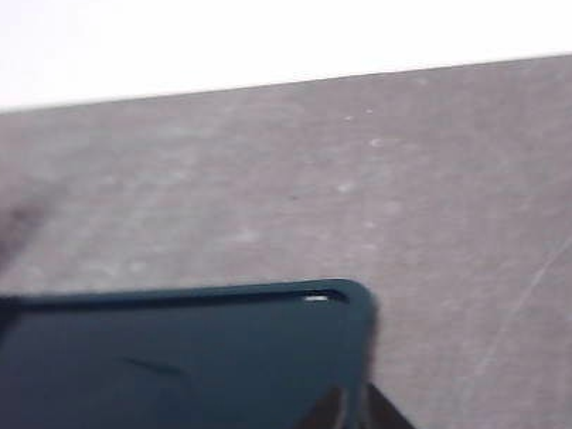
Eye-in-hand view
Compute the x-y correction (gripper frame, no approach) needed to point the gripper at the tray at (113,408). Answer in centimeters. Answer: 11.5 left; 11.2 down
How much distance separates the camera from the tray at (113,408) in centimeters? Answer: 31.1
